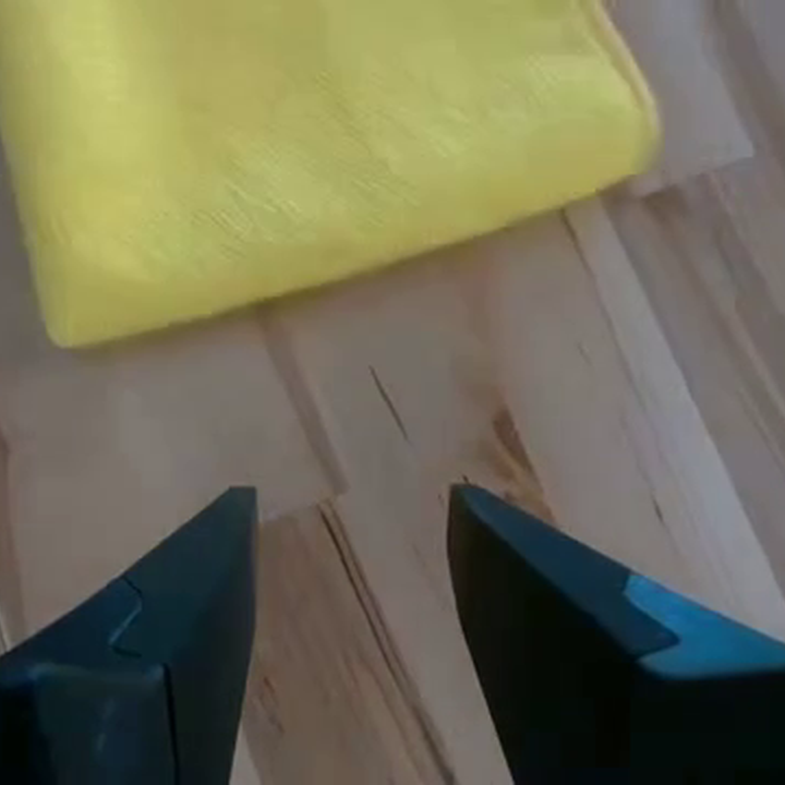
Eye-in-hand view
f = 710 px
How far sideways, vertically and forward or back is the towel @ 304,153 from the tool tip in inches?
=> That's 0.3 in to the left, 2.0 in up and 2.9 in forward.
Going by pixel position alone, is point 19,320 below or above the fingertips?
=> In the image, point 19,320 is above the fingertips.
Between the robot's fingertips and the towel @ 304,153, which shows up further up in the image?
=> The towel @ 304,153 is further up in the image.
